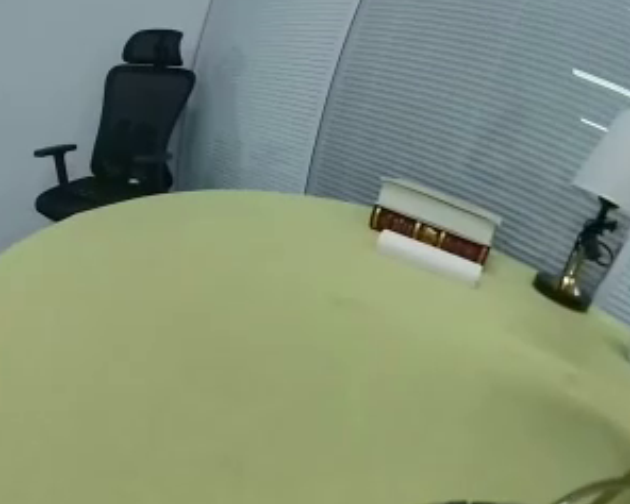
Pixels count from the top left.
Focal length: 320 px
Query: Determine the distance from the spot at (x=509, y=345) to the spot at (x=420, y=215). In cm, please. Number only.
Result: 30.6
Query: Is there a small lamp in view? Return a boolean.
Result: True
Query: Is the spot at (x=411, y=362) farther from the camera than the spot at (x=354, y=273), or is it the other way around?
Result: spot at (x=354, y=273)
